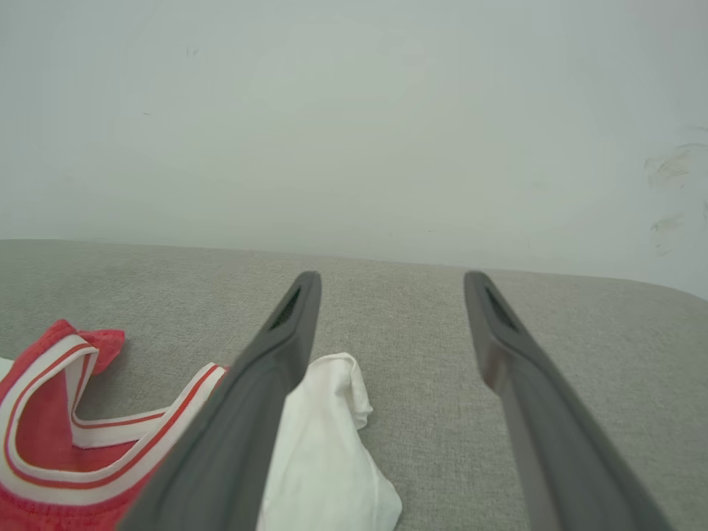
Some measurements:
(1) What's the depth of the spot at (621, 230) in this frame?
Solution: 53.7 cm.
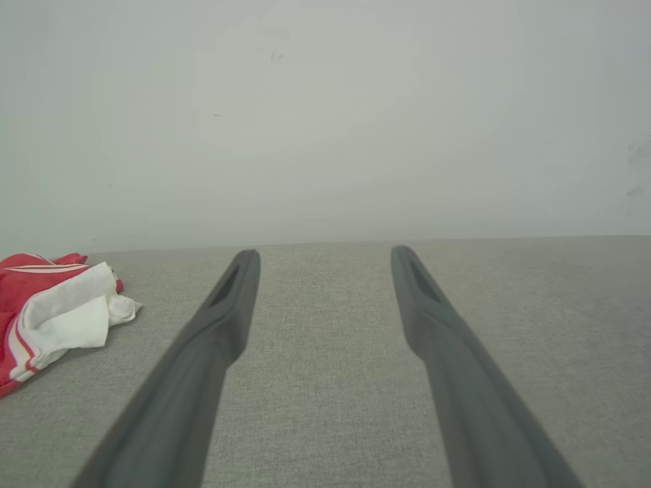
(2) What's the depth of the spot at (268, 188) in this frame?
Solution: 61.5 cm.
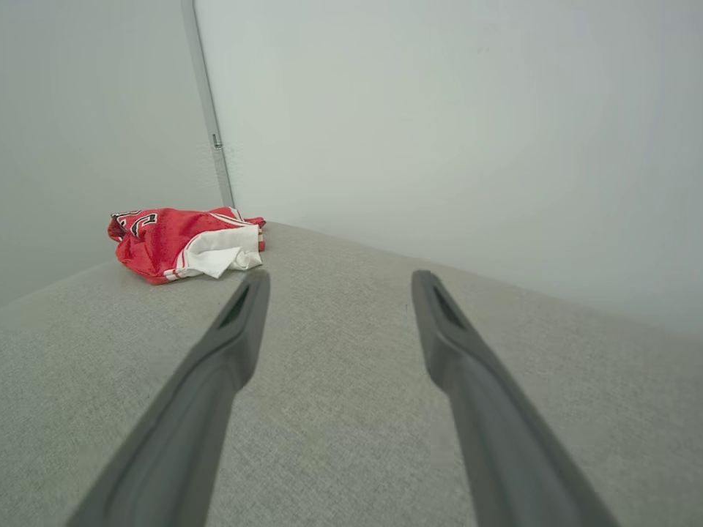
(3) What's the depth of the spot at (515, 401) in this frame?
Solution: 6.7 cm.
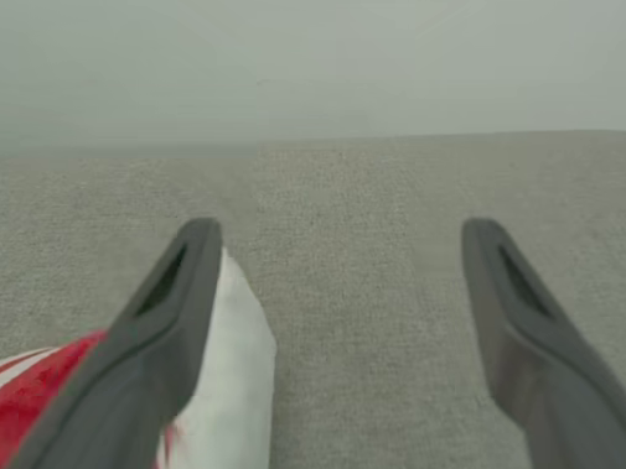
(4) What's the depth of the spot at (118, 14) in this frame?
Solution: 51.3 cm.
